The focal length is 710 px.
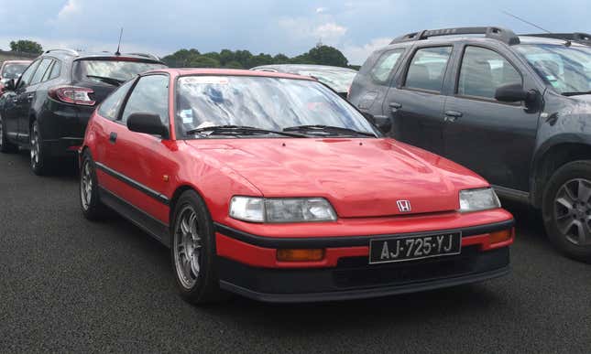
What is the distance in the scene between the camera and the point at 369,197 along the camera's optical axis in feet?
11.8

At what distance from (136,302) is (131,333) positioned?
51cm

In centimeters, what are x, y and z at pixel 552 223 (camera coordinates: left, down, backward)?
(-192, 35, -529)

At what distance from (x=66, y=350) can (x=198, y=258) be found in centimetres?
91

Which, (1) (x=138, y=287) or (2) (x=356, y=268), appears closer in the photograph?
(2) (x=356, y=268)

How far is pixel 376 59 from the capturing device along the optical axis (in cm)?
771

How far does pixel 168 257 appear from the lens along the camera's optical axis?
5.05 m

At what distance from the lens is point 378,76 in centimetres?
748

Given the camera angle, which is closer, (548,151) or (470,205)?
(470,205)

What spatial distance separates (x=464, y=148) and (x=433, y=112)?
1.74ft

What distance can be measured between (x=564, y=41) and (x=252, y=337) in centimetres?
455

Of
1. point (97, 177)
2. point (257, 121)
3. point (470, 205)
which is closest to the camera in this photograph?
point (470, 205)

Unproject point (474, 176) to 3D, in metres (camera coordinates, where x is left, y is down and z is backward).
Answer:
(-1.06, -0.01, -4.21)

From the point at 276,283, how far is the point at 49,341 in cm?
111

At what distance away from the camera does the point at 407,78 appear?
277 inches

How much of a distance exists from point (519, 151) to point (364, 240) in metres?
2.65

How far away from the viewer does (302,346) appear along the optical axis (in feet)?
11.1

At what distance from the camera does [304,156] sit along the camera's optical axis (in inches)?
160

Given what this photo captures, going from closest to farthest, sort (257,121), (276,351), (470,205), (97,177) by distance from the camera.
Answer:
(276,351) → (470,205) → (257,121) → (97,177)

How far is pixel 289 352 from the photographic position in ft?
10.8

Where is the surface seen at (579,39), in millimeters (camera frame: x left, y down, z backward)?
(-2784, -1347, -6945)

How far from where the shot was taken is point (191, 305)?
3934mm
